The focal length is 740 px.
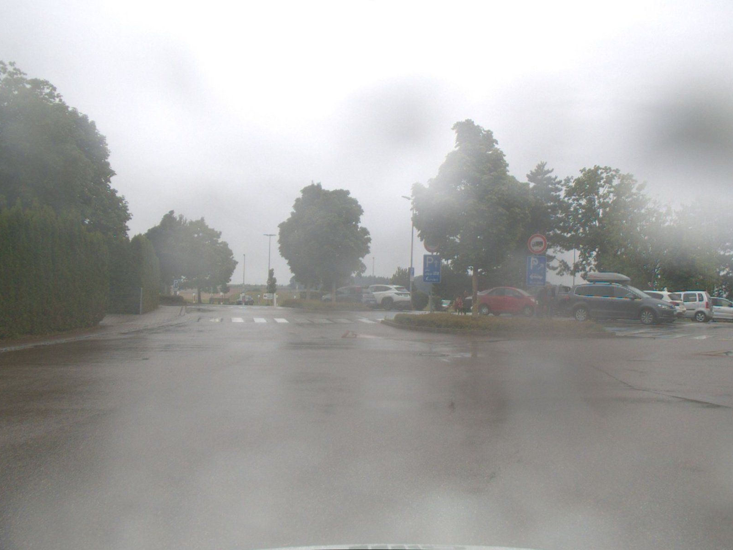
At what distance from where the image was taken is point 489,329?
22317 millimetres

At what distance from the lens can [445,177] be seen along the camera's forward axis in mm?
25334

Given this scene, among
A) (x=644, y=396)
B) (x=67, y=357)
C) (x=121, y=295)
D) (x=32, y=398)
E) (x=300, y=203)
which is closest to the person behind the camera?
(x=644, y=396)

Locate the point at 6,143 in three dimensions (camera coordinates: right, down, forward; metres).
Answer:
(-12.57, -4.39, 25.85)

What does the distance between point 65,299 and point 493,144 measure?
1407cm

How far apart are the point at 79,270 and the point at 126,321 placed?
4.80 m

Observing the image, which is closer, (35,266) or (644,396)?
(644,396)

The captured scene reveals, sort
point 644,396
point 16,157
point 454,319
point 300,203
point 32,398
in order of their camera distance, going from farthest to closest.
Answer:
point 300,203, point 16,157, point 454,319, point 32,398, point 644,396

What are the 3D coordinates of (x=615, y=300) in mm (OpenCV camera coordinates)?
(11050, 1088, 32854)

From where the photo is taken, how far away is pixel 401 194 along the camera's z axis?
24700 millimetres

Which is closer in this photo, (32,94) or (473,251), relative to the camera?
(473,251)

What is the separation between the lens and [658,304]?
3173 centimetres

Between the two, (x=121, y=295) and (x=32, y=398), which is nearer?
(x=32, y=398)

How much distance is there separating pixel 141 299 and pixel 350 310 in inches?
649

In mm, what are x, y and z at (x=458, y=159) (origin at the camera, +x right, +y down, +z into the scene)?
(2951, -3504, 23555)

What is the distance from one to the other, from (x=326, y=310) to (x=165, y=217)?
889 inches

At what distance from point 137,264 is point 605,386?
21606mm

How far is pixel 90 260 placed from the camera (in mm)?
21452

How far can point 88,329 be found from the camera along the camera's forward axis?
21.4m

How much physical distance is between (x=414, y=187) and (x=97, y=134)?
26250 millimetres

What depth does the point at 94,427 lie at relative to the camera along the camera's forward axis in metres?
7.44

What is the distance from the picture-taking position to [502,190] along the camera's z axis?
903 inches

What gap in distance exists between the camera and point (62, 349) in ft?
65.1
